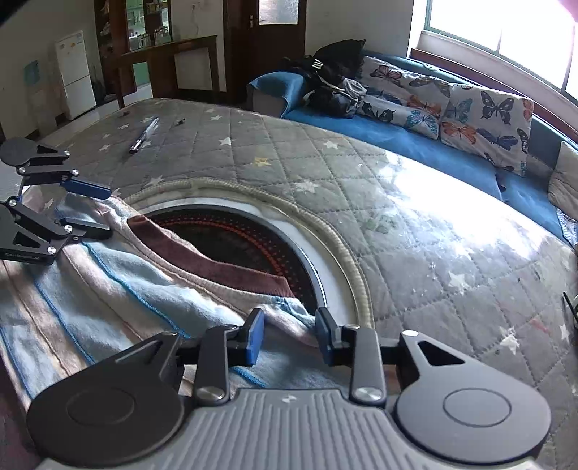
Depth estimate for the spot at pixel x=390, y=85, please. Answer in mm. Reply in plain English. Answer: The camera is 1311 mm from the spot at pixel x=390, y=85.
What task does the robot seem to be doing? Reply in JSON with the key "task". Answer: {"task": "handling a striped cloth on a table"}
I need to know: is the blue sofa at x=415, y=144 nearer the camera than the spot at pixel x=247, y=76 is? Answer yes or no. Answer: Yes
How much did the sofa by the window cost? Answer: The photo can't tell me what the sofa cost.
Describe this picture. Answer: Black robot grippers are at a striped cloth lying over a round dark mat on a grey quilted, star-patterned surface, with a blue sofa and butterfly-print cushions behind.
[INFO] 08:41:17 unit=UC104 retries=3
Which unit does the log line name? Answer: UC104
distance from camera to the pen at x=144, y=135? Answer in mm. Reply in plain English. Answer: Maybe 376 mm.
